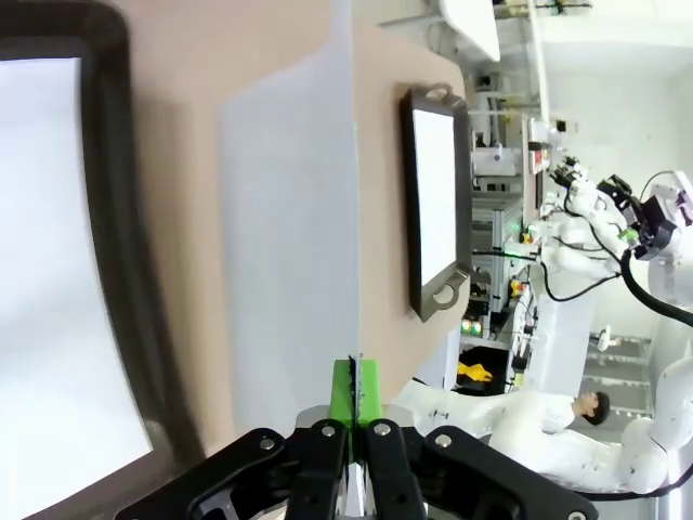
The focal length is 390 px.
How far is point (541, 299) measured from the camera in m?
2.26

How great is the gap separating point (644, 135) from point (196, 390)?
5.02 meters

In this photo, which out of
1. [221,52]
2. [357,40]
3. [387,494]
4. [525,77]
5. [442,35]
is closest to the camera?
[387,494]

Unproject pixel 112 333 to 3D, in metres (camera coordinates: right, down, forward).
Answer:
(-0.163, 0.047, 0.237)

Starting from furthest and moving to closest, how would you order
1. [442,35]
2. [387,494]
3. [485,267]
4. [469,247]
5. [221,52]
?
[442,35] → [485,267] → [469,247] → [221,52] → [387,494]

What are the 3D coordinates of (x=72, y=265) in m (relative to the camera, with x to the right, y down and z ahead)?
(-0.177, 0.000, 0.210)

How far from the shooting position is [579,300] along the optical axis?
2.05m

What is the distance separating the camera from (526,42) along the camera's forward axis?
3369mm

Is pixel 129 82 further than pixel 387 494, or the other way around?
pixel 129 82

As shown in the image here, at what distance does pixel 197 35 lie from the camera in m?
0.27

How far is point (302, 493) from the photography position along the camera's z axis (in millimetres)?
83

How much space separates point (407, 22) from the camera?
1064 millimetres

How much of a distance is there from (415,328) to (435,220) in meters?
0.20

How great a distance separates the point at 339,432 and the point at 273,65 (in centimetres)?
34.6

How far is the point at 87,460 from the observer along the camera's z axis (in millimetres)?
216

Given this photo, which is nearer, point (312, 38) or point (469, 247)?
point (312, 38)

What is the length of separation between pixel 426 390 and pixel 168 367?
29.13 inches

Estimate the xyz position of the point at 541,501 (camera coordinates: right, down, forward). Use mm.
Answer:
(47, 56, 73)

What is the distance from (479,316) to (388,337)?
211.5 cm

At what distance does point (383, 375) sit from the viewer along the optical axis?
61.0 cm

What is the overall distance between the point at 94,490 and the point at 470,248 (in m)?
0.80

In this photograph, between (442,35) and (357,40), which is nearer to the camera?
(357,40)

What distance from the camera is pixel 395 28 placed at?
110.5cm
